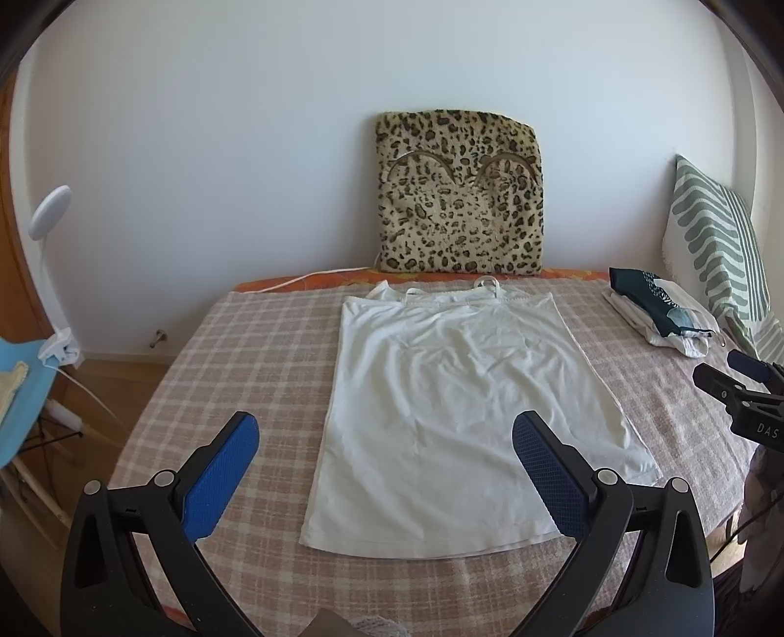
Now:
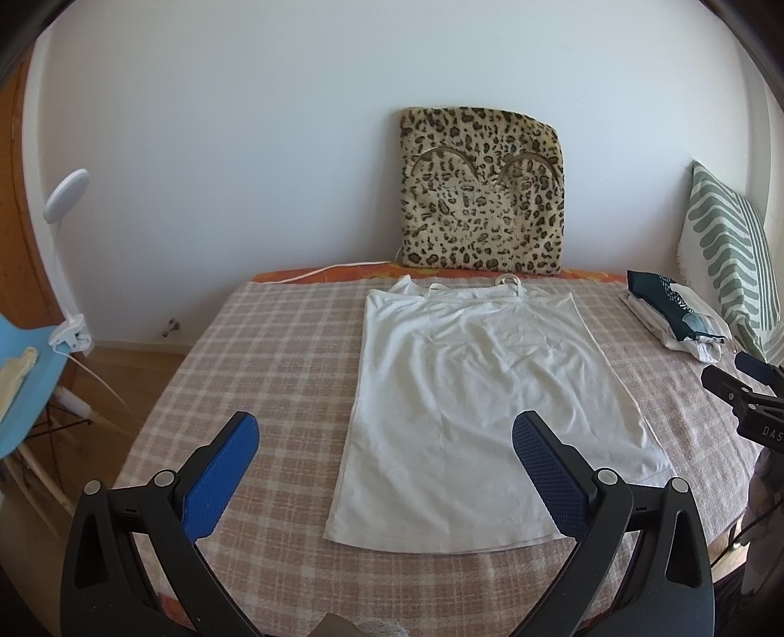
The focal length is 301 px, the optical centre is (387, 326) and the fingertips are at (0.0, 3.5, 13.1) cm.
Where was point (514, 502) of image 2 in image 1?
[490, 506]
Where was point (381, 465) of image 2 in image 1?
[355, 471]
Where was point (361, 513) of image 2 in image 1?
[335, 519]
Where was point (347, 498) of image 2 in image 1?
[322, 504]
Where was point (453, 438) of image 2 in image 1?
[428, 443]
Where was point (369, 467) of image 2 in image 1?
[343, 473]
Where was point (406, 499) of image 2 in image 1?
[380, 505]
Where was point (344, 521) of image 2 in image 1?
[319, 527]
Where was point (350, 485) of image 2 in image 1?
[324, 492]
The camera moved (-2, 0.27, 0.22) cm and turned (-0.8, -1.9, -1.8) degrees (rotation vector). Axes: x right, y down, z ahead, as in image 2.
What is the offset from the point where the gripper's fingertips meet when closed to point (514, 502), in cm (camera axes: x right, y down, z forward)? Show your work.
Same point in image 1: (490, 506)
Lens distortion: too large to triangulate
Depth ≈ 21.8 cm
Right of the camera ≈ 11.3 cm
Down from the camera ≈ 15.7 cm
Offset = (right, down, depth) - fingertips = (11.3, 15.7, 21.8) - (0.0, 3.5, 13.1) = (11.3, 12.2, 8.7) cm
Would the fingertips close on that exact spot? no
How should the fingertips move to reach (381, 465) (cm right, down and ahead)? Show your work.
Same point in image 1: (355, 471)
Lens distortion: too large to triangulate
Depth ≈ 25.6 cm
Right of the camera ≈ -0.5 cm
Down from the camera ≈ 12.8 cm
Offset = (right, down, depth) - fingertips = (-0.5, 12.8, 25.6) - (0.0, 3.5, 13.1) = (-0.5, 9.3, 12.5) cm
Would the fingertips close on that exact spot? no
